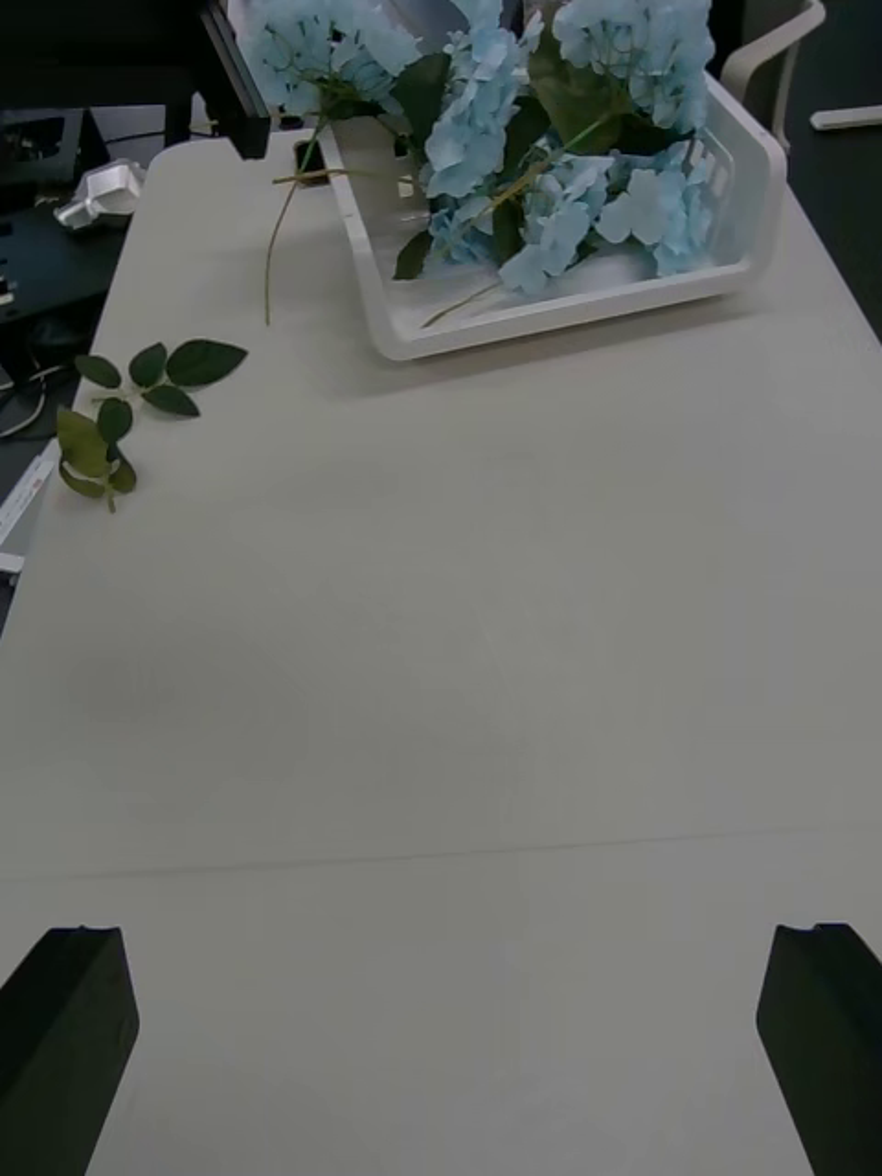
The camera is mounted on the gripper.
the saw-edged green leaf at (197, 361) width (real): 2.6 inches
